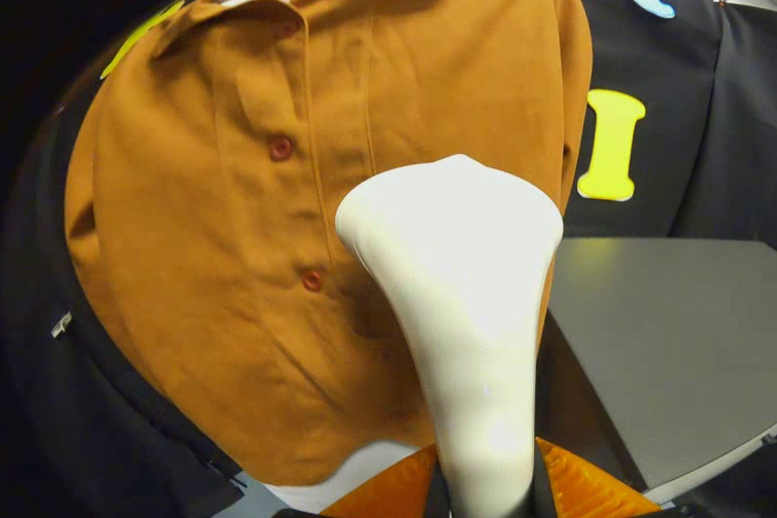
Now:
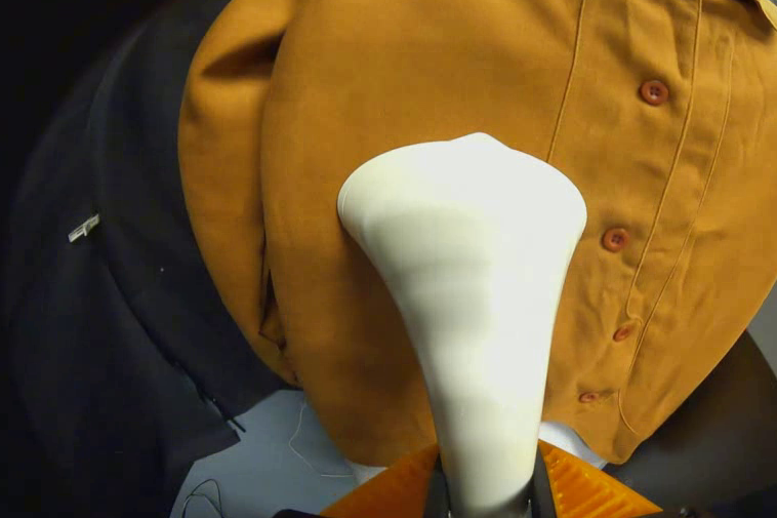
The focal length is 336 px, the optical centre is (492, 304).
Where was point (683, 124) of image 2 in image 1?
[312, 163]
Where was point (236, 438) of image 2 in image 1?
[240, 493]
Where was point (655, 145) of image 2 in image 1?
[295, 194]
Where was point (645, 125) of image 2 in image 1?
[280, 183]
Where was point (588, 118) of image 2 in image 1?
[241, 200]
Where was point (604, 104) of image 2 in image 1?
[246, 184]
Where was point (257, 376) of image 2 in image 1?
hidden
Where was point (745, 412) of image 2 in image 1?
[574, 416]
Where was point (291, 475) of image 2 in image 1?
out of view
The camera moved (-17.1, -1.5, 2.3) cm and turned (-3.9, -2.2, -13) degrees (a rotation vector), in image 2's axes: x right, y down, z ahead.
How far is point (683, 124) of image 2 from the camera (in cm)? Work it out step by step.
Same point in image 1: (312, 163)
Lens distortion: too large to triangulate
Estimated depth ≈ 12.9 cm
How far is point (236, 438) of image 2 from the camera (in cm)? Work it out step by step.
Same point in image 1: (240, 493)
Lens distortion: too large to triangulate
Estimated depth ≈ 89.7 cm
